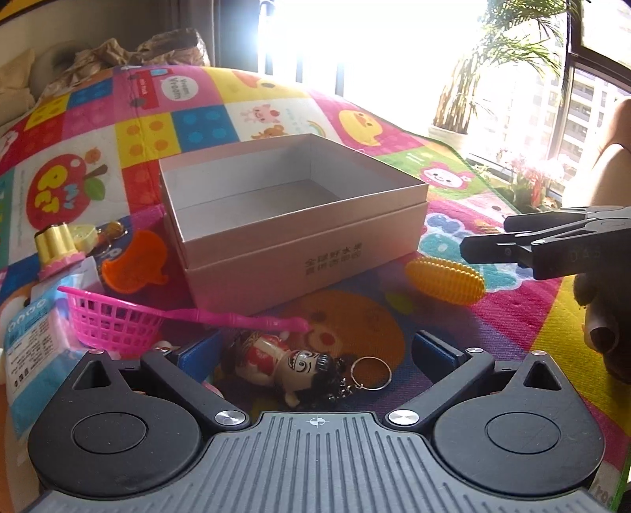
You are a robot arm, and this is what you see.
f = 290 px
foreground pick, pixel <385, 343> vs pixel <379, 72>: pixel <385, 343>
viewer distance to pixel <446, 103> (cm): 149
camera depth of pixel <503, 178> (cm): 152
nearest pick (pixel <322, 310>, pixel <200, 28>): pixel <322, 310>
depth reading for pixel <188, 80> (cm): 45
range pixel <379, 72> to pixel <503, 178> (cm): 135
